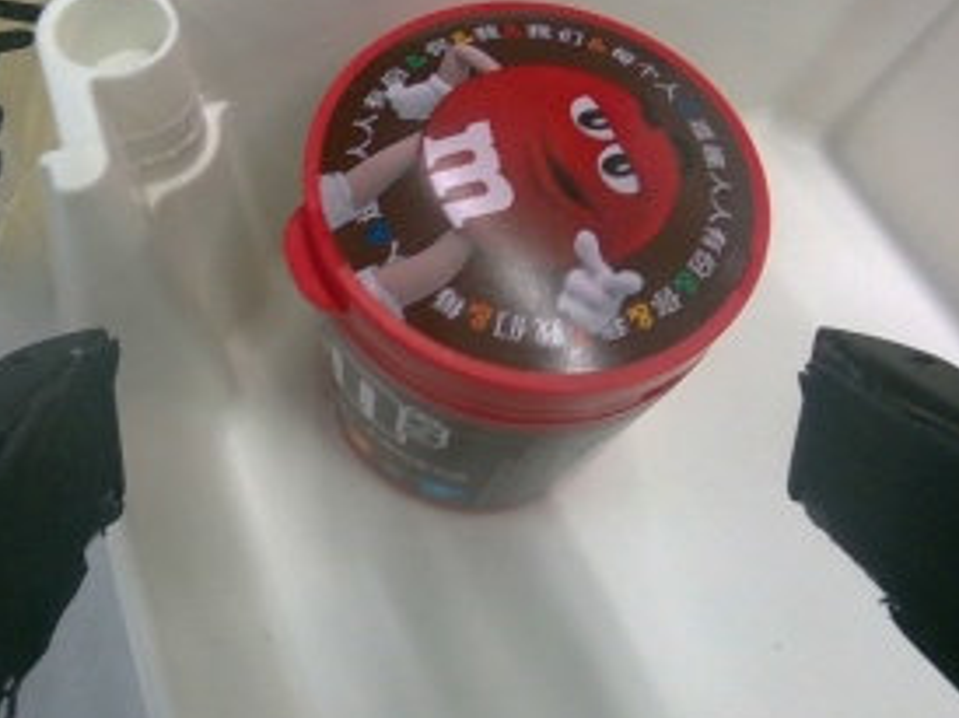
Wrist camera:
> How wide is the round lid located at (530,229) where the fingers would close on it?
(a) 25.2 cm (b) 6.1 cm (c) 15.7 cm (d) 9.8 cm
(b)
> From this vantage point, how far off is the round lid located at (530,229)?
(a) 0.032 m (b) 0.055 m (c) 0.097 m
(c)
